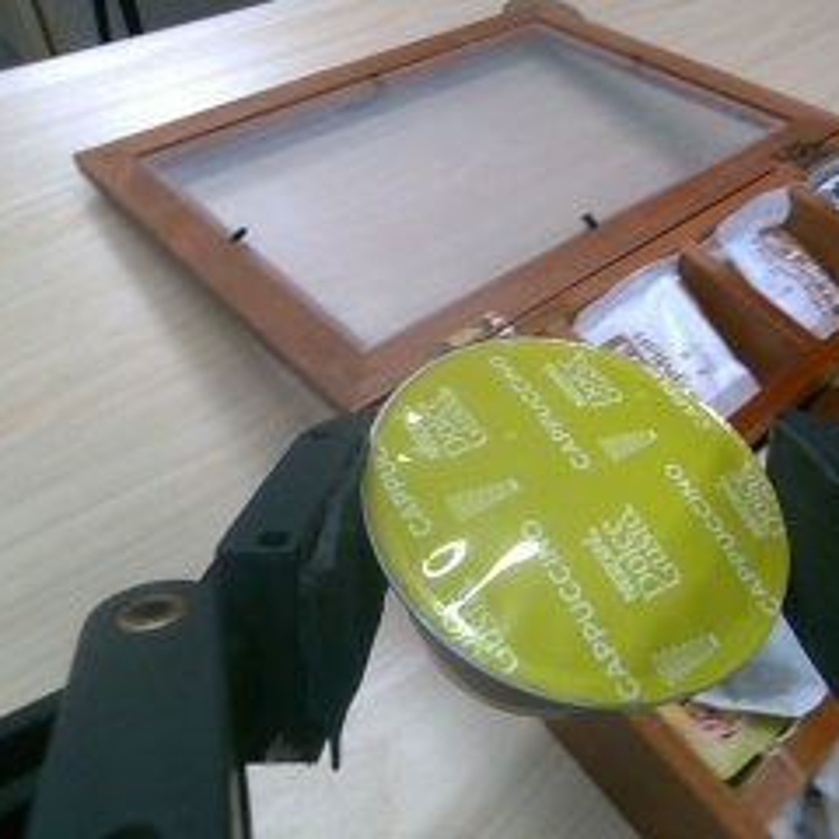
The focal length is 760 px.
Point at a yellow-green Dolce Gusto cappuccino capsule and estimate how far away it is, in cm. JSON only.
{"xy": [571, 515], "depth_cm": 9.0}
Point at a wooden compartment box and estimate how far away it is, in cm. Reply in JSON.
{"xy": [358, 298], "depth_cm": 28.6}
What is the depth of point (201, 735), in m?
0.05
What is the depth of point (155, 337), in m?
0.27
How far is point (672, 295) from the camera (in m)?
0.25
